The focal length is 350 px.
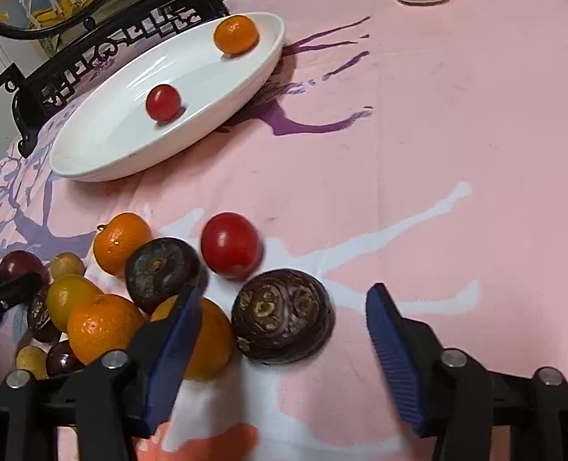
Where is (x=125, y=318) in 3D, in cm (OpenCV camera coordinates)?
(-7.1, 4.1, 14.3)

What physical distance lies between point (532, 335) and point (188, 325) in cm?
12.4

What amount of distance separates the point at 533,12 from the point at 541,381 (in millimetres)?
333

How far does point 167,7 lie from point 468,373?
0.548 m

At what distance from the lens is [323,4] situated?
359 millimetres

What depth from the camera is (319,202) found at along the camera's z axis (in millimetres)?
179

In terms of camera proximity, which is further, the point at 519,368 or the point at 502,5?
the point at 502,5

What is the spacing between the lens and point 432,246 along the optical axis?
14.1 centimetres

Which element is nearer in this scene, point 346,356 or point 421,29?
point 346,356

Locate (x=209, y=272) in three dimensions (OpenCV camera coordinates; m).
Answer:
(-0.038, 0.022, 0.176)

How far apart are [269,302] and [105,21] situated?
502 mm

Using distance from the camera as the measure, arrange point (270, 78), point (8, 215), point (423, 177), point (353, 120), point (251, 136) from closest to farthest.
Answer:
point (423, 177)
point (353, 120)
point (251, 136)
point (270, 78)
point (8, 215)

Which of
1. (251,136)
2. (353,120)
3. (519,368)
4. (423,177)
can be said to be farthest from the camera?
(251,136)

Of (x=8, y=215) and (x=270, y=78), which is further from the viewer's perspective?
(x=8, y=215)

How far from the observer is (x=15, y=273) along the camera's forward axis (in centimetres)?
19.3

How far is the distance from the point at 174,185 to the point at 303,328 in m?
0.150

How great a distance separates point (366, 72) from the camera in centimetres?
23.4

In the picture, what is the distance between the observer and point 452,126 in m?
0.175

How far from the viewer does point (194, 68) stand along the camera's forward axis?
0.342m

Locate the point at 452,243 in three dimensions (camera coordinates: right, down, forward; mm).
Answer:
(72, 7, 138)

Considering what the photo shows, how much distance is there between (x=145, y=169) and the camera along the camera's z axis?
0.231 meters

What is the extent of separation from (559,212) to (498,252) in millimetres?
39

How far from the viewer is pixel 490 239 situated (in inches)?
5.15
